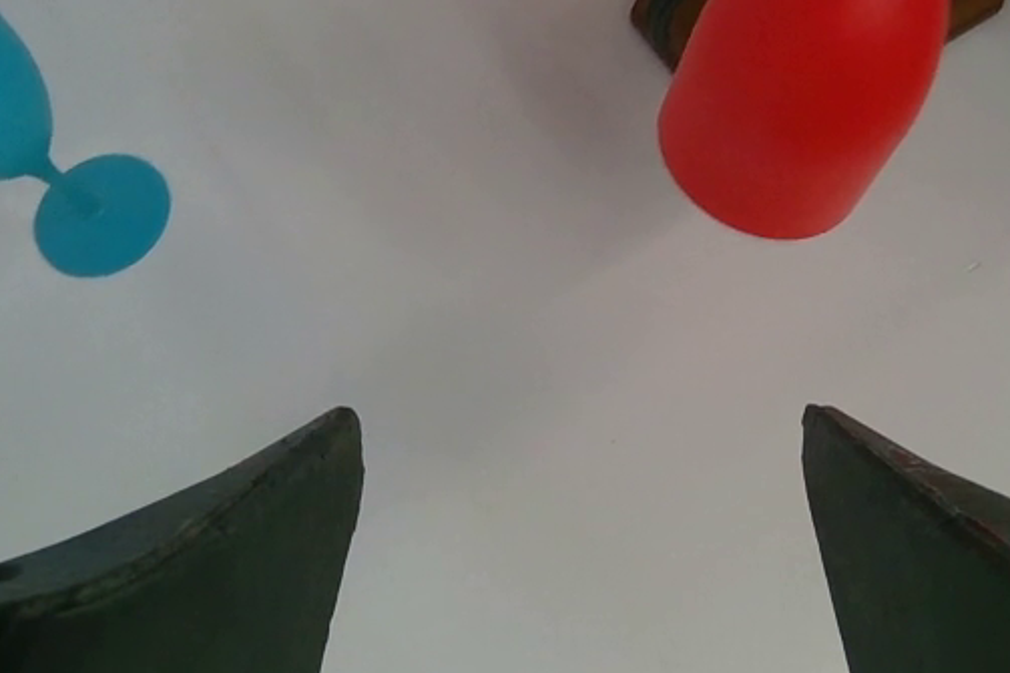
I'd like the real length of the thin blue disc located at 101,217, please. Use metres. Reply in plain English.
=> I'd say 0.074 meters.
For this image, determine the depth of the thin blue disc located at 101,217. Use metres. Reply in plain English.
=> Somewhere near 0.424 meters.
